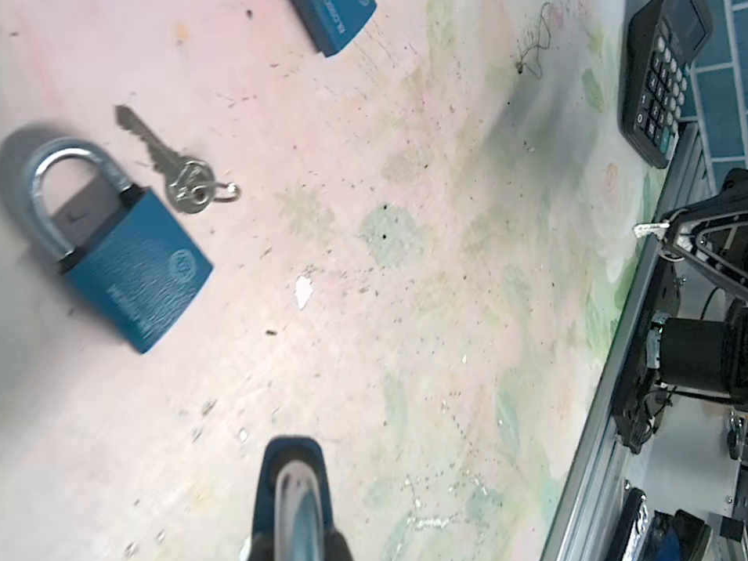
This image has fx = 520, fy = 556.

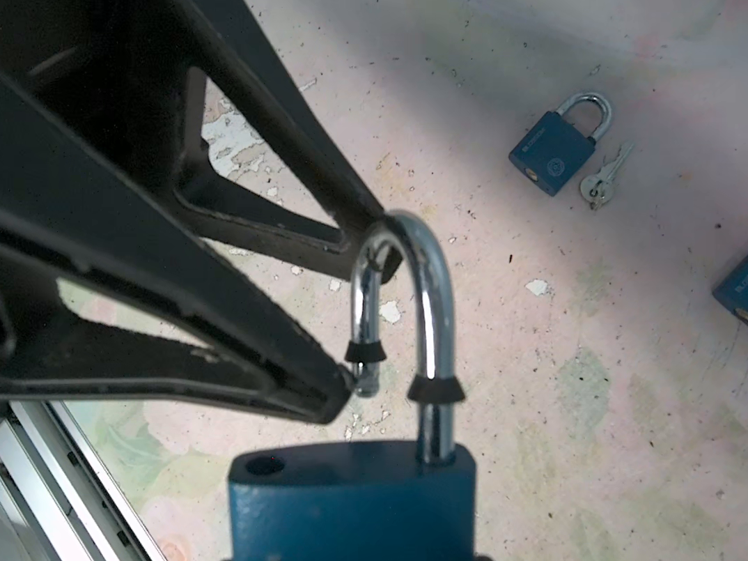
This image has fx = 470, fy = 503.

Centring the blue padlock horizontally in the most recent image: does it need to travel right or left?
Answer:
Left.
